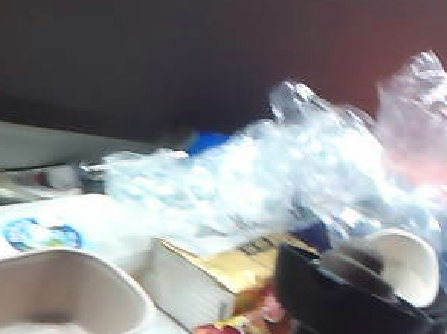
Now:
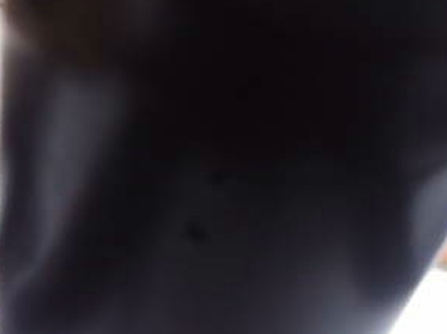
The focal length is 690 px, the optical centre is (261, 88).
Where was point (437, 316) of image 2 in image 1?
out of view
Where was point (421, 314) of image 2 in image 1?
out of view
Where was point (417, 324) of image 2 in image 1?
out of view
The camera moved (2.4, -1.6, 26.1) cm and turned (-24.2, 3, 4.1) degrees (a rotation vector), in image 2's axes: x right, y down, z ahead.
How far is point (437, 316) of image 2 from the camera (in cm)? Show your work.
In image 1: out of view, so can't triangulate
Depth ≈ 26.2 cm
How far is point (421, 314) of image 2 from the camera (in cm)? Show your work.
In image 1: out of view, so can't triangulate
Depth ≈ 26.1 cm
